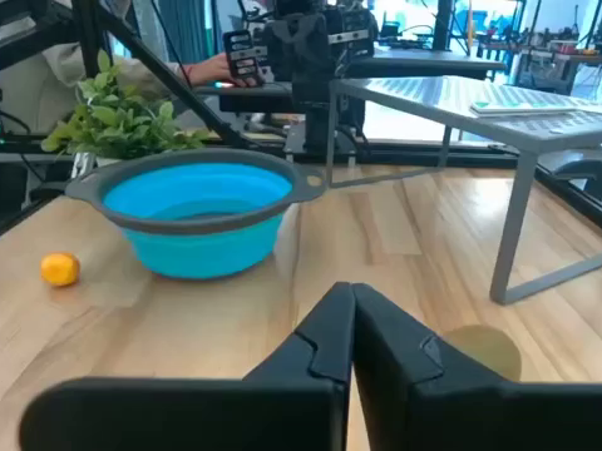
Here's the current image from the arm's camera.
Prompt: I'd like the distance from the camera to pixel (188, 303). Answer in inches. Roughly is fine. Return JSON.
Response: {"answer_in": 14}

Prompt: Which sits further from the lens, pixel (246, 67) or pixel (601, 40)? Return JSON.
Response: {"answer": "pixel (601, 40)"}

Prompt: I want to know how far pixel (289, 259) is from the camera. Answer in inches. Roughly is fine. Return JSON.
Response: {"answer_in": 17}

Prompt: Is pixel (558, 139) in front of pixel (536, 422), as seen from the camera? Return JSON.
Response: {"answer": false}

